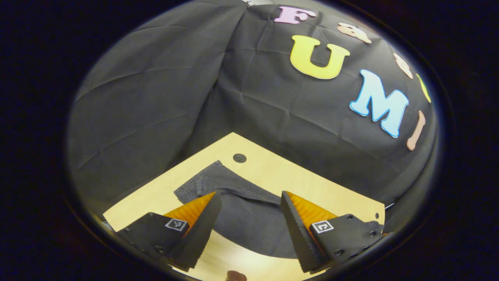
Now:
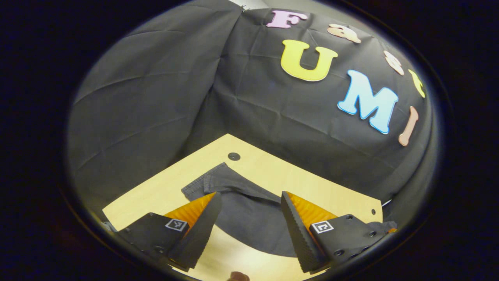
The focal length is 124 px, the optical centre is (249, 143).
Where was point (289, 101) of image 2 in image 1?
[299, 99]
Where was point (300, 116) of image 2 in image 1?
[310, 115]
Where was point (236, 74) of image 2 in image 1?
[242, 69]
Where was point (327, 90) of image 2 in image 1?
[339, 89]
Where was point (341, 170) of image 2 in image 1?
[349, 173]
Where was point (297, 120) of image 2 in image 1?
[307, 120]
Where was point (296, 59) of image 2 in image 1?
[306, 55]
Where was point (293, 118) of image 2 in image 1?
[302, 117]
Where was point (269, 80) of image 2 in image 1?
[278, 76]
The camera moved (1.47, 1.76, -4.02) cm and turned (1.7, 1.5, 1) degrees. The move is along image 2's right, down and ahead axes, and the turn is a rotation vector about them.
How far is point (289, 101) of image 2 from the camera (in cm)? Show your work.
In image 1: (299, 99)
Lens distortion: too large to triangulate
Depth by eye ≈ 56.4 cm
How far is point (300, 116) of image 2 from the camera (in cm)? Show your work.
In image 1: (310, 115)
Lens distortion: too large to triangulate
Depth by eye ≈ 56.2 cm
